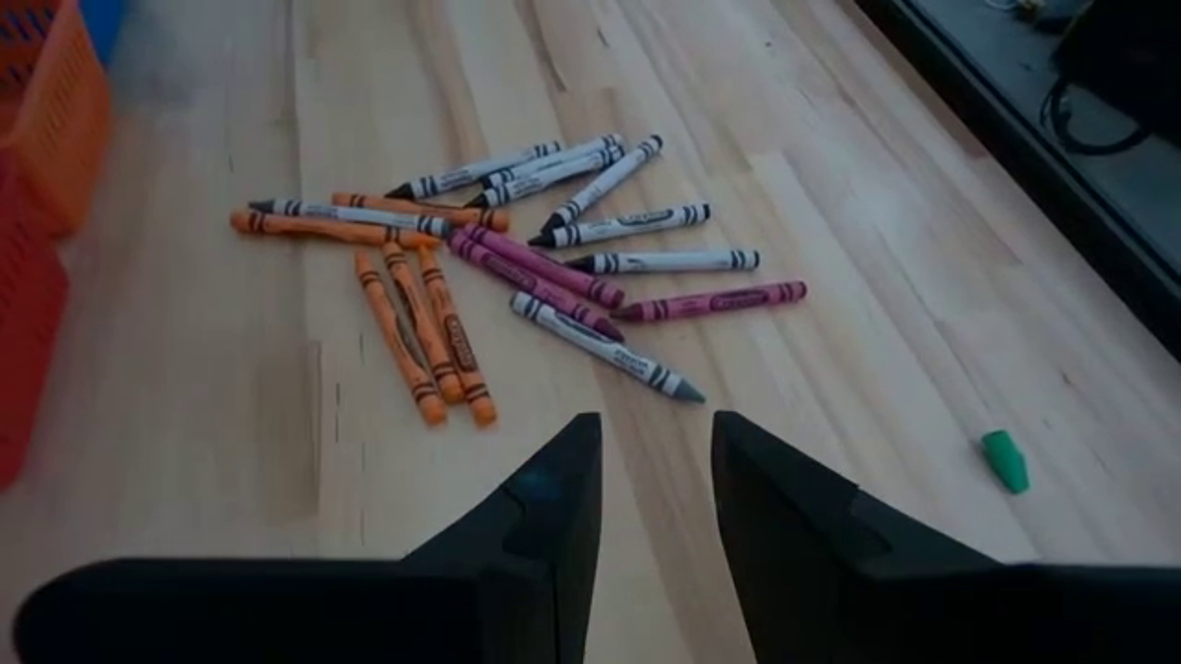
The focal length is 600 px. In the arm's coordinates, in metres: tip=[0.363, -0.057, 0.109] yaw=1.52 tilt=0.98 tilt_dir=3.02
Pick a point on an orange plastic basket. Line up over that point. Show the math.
Orange plastic basket: at (56, 93)
Spot straight below the gripper: (590, 587)
Error right in the picture ≈ -0.222 m
Error up in the picture ≈ 0.168 m
Picture right, in the arm's axes = (cos(yaw), sin(yaw)) = (cos(1.52), sin(1.52)) = (0.051, 0.999)
Picture up, in the arm's axes = (-sin(yaw), cos(yaw)) = (-0.999, 0.051)
Move = error right × picture right + error up × picture up = -0.222 × (0.051, 0.999) + 0.168 × (-0.999, 0.051) = (-0.179, -0.213) m
Target = tip + move = (0.363, -0.057) + (-0.179, -0.213) = (0.184, -0.270) m
Length of the move = √((-0.179)² + (-0.213)²) = 0.278 m
Already lined up (within 0.02 m)? 0.278 ≥ 0.02, so no
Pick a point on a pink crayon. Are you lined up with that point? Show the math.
Pink crayon: at (777, 294)
Spot straight below the gripper: (590, 587)
Error right in the picture ≈ 0.084 m
Error up in the picture ≈ 0.126 m
Picture right, in the arm's axes = (cos(yaw), sin(yaw)) = (cos(1.52), sin(1.52)) = (0.051, 0.999)
Picture up, in the arm's axes = (-sin(yaw), cos(yaw)) = (-0.999, 0.051)
Move = error right × picture right + error up × picture up = 0.084 × (0.051, 0.999) + 0.126 × (-0.999, 0.051) = (-0.122, 0.090) m
Target = tip + move = (0.363, -0.057) + (-0.122, 0.090) = (0.241, 0.033) m
Length of the move = √((-0.122)² + 0.090²) = 0.152 m
Lined up (within 0.02 m)? 0.152 ≥ 0.02, so no
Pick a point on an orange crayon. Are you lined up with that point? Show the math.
Orange crayon: at (432, 408)
Spot straight below the gripper: (590, 587)
Error right in the picture ≈ -0.061 m
Error up in the picture ≈ 0.060 m
Picture right, in the arm's axes = (cos(yaw), sin(yaw)) = (cos(1.52), sin(1.52)) = (0.051, 0.999)
Picture up, in the arm's axes = (-sin(yaw), cos(yaw)) = (-0.999, 0.051)
Move = error right × picture right + error up × picture up = -0.061 × (0.051, 0.999) + 0.060 × (-0.999, 0.051) = (-0.063, -0.058) m
Target = tip + move = (0.363, -0.057) + (-0.063, -0.058) = (0.300, -0.115) m
Length of the move = √((-0.063)² + (-0.058)²) = 0.086 m
Lined up (within 0.02 m)? 0.086 ≥ 0.02, so no
